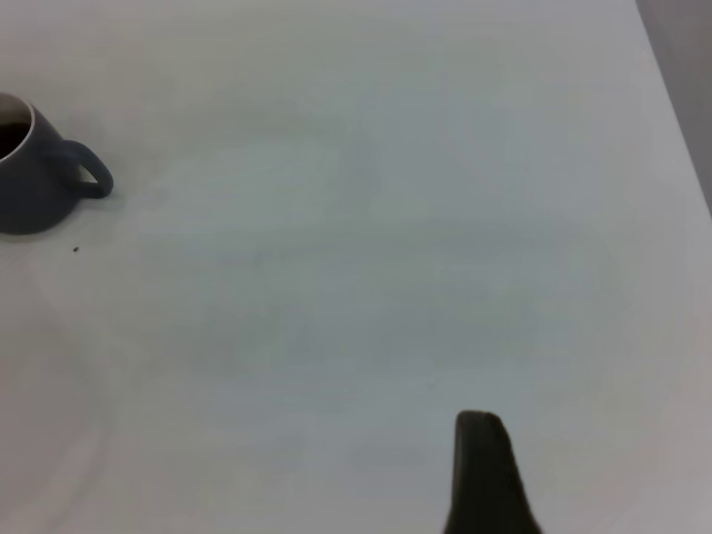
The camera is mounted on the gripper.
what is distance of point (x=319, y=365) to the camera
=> 49.9 centimetres
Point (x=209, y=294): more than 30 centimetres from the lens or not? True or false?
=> true
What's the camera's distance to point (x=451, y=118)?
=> 61.3 centimetres
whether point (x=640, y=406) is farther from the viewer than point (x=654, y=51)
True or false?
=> false
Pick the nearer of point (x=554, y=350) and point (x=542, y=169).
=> point (x=554, y=350)
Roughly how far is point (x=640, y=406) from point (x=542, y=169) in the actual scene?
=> 21.4 centimetres
